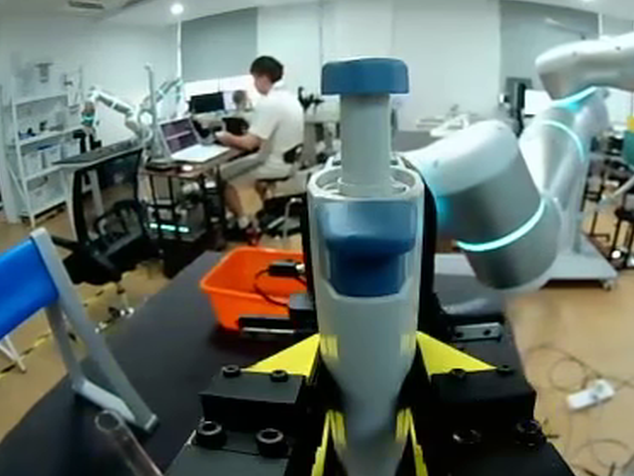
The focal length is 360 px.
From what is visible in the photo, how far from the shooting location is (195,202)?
109.61 inches

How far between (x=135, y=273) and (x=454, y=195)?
256.9cm

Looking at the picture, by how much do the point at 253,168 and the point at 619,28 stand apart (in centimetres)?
568.2

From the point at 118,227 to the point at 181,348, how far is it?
49.39 inches

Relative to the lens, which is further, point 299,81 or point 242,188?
point 299,81

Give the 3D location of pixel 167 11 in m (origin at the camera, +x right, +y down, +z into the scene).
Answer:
(-2.397, -3.307, 4.359)

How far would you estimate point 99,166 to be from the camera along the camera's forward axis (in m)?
1.294

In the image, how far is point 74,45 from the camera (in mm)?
3615

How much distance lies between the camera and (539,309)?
170.0 cm

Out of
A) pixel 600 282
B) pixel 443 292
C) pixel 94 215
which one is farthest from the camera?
pixel 600 282

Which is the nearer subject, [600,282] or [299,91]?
[600,282]

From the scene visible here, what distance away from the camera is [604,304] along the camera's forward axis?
5.253 feet

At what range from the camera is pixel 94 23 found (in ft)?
12.518

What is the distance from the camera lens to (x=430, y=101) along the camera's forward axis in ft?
15.461

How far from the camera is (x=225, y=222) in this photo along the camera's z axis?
111.52 inches

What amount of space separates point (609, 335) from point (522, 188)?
1796mm

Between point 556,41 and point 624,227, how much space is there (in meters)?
3.180

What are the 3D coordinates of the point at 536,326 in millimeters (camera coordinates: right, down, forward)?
(1107, 490, 1586)

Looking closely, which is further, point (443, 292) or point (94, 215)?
point (94, 215)

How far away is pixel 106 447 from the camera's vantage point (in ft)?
1.182

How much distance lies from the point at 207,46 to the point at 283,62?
1540 millimetres

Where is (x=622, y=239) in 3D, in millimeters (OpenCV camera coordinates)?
(2576, 90, 2275)

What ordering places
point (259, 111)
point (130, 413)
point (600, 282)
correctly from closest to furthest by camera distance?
point (130, 413), point (600, 282), point (259, 111)
